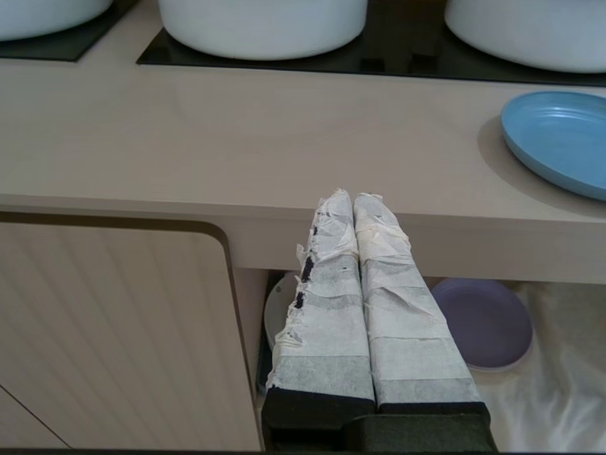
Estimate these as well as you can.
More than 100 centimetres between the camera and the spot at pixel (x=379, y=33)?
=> no
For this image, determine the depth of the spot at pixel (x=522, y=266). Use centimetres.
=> 40.8 centimetres
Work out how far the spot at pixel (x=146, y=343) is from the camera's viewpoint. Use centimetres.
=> 51.2 centimetres
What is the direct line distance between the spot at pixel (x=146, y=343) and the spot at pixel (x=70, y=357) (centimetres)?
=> 11.1 centimetres
